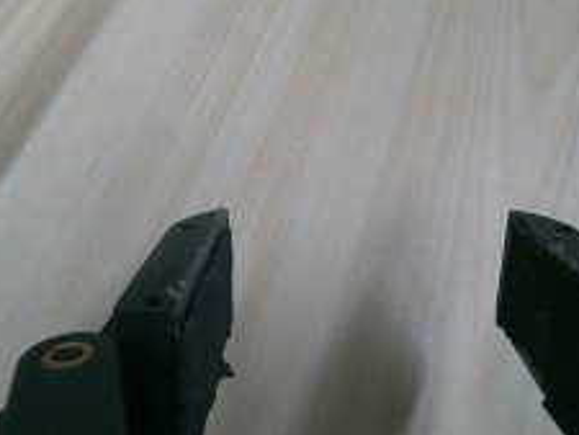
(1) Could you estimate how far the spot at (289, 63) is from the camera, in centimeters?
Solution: Maybe 14.7 cm.
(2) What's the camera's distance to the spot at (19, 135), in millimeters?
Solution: It's roughly 130 mm from the lens.
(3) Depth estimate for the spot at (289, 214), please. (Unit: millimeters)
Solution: The depth is 132 mm.
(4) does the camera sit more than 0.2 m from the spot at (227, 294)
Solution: Nope
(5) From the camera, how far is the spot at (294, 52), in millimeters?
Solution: Somewhere near 148 mm.
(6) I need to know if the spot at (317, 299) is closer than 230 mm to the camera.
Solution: Yep
